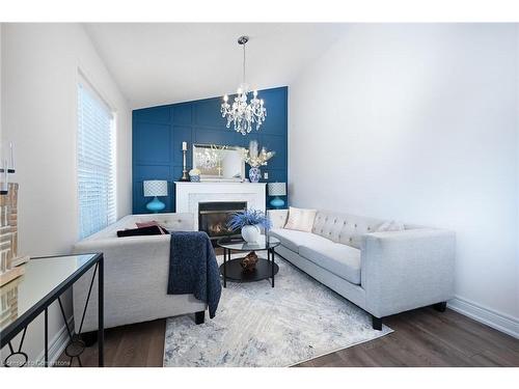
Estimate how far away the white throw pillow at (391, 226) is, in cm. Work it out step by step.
Edges: (375, 229), (404, 228)
Actual span ≈ 29.3 cm
Span in pixels = √((404 − 375)² + (229 − 228)²) = 29 px
Focal length ≈ 230 px
Depth = focal length × actual span ÷ span in pixels = 230 × 29.3 ÷ 29 = 232.4 cm
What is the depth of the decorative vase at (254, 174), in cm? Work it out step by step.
Edges: (255, 166), (255, 182)
Actual span ≈ 31.6 cm
Span in pixels = 182 − 166 = 16 px
Depth = focal length × actual span ÷ span in pixels = 230 × 31.6 ÷ 16 = 454.2 cm
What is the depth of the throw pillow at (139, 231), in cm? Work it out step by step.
Edges: (116, 232), (166, 229)
Actual span ≈ 38.9 cm
Span in pixels = √((166 − 116)² + (232 − 229)²) = 50 px
Depth = focal length × actual span ÷ span in pixels = 230 × 38.9 ÷ 50 = 178.9 cm
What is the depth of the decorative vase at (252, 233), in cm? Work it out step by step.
Edges: (241, 234), (261, 234)
Actual span ≈ 22.9 cm
Span in pixels = 261 − 241 = 20 px
Depth = focal length × actual span ÷ span in pixels = 230 × 22.9 ÷ 20 = 263.4 cm
